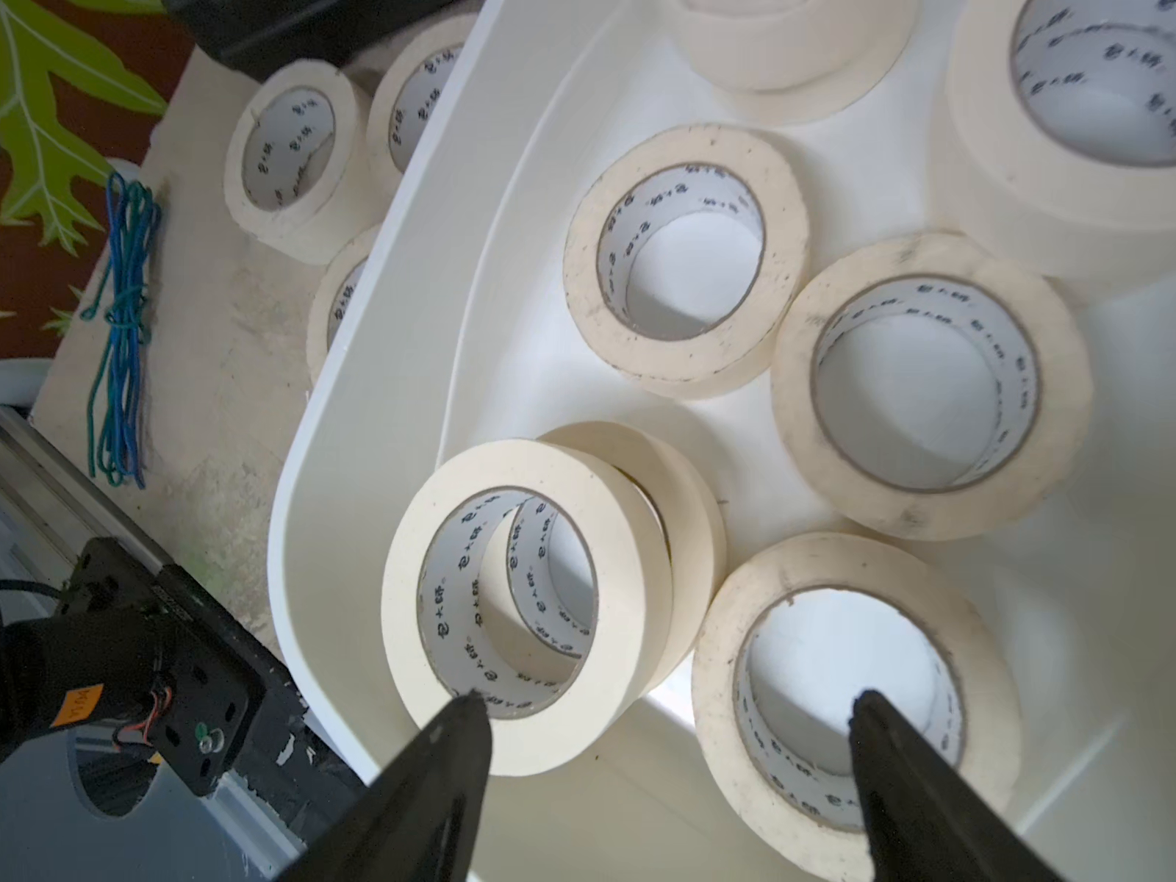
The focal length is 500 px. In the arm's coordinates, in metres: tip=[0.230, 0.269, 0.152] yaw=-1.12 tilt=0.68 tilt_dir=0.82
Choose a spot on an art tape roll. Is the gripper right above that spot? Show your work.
Art tape roll: pixel (716, 170)
Spot straight below the gripper: (740, 623)
Gap right in the picture ≈ -0.006 m
Gap up in the picture ≈ 0.186 m
Picture right, in the arm's axes = (cos(yaw), sin(yaw)) = (cos(-1.12), sin(-1.12)) = (0.436, -0.900)
Picture up, in the arm's axes = (-sin(yaw), cos(yaw)) = (0.900, 0.436)
Move = gap right × picture right + gap up × picture up = -0.006 × (0.436, -0.900) + 0.186 × (0.900, 0.436) = (0.165, 0.086) m
New position = tip + move = (0.230, 0.269) + (0.165, 0.086) = (0.395, 0.355) m
Length of the move = √(0.165² + 0.086²) = 0.186 m
Lined up (within 0.02 m)? 0.186 ≥ 0.02, so no
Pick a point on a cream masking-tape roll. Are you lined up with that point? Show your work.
Cream masking-tape roll: pixel (927, 277)
Spot straight below the gripper: (740, 623)
Gap right in the picture ≈ 0.077 m
Gap up in the picture ≈ 0.126 m
Picture right, in the arm's axes = (cos(yaw), sin(yaw)) = (cos(-1.12), sin(-1.12)) = (0.436, -0.900)
Picture up, in the arm's axes = (-sin(yaw), cos(yaw)) = (0.900, 0.436)
Move = gap right × picture right + gap up × picture up = 0.077 × (0.436, -0.900) + 0.126 × (0.900, 0.436) = (0.147, -0.014) m
New position = tip + move = (0.230, 0.269) + (0.147, -0.014) = (0.377, 0.255) m
Length of the move = √(0.147² + (-0.014)²) = 0.148 m
Lined up (within 0.02 m)? 0.148 ≥ 0.02, so no
